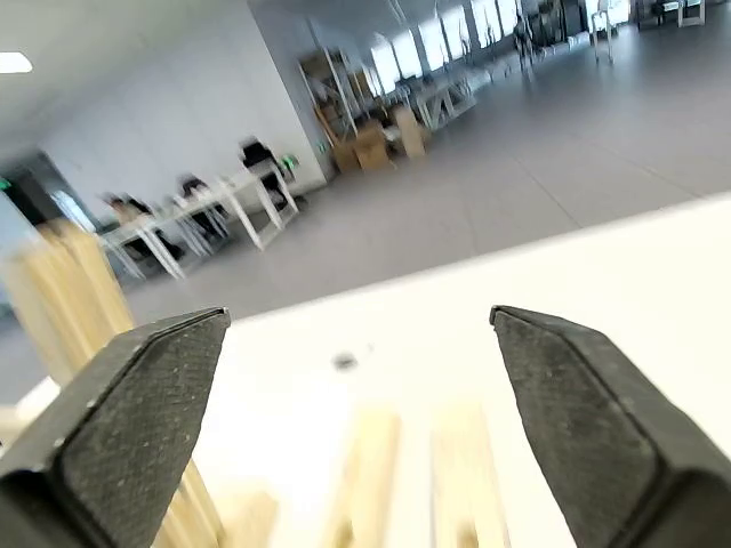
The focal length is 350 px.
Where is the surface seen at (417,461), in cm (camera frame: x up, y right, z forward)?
(-12.3, 4.2, 25.9)

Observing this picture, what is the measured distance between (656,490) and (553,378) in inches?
1.04

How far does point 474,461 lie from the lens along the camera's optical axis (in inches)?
9.52

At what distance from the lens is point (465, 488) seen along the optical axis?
0.231 m

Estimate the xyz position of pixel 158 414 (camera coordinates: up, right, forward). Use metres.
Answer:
(-0.023, -0.039, 0.068)

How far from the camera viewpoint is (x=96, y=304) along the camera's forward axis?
0.182 m

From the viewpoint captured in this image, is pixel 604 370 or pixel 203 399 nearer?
pixel 604 370

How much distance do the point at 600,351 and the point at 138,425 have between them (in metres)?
0.086

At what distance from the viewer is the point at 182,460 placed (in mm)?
76

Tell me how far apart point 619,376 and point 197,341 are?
0.286 ft

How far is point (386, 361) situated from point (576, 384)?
0.305 m

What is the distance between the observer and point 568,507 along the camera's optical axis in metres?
0.068

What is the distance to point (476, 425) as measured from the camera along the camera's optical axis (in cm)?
26.4

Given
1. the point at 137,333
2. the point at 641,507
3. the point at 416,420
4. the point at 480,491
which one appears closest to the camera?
the point at 641,507

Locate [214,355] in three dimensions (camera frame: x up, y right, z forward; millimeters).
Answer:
(-16, -39, 92)

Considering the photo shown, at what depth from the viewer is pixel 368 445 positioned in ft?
0.855

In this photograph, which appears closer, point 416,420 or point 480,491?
point 480,491

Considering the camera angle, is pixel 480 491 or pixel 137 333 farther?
pixel 480 491

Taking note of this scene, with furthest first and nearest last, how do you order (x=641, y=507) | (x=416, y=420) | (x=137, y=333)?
1. (x=416, y=420)
2. (x=137, y=333)
3. (x=641, y=507)

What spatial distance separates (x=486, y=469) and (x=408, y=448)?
0.060 meters

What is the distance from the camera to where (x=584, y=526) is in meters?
0.063

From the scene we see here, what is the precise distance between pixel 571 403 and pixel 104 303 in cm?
21.4

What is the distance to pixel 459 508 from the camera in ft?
0.728
